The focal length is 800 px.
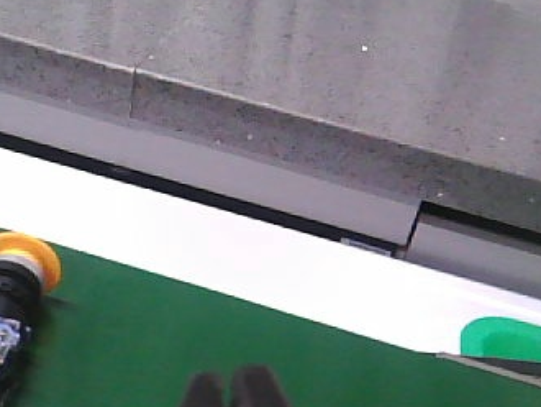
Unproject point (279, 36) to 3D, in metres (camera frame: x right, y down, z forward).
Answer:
(0.007, -0.128, 0.618)

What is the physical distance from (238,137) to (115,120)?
8.9 cm

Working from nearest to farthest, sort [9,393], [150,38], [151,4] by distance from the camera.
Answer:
[9,393] < [150,38] < [151,4]

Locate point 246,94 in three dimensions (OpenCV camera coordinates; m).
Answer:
(-0.016, -0.072, 0.529)

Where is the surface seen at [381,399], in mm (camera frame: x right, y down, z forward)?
(49, 86, 354)

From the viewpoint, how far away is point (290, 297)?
0.499 meters

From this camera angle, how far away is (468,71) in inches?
24.70

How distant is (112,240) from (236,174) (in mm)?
99

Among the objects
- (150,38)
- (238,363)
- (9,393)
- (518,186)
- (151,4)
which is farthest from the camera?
(151,4)

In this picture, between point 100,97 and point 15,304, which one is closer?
point 15,304

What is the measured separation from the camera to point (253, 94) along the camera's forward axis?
530 millimetres

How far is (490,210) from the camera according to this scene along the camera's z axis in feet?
1.716

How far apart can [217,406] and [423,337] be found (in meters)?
0.408

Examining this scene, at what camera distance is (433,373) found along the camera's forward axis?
0.374m

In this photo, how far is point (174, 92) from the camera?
0.528 m

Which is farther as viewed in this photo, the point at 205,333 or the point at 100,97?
the point at 100,97

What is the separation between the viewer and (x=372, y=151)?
519mm

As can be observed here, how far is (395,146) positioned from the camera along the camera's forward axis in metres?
0.514

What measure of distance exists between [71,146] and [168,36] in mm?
106

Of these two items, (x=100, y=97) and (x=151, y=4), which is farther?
(x=151, y=4)

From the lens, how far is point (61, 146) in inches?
22.62

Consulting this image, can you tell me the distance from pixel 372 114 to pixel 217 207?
0.128 meters

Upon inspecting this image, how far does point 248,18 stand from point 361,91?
130mm
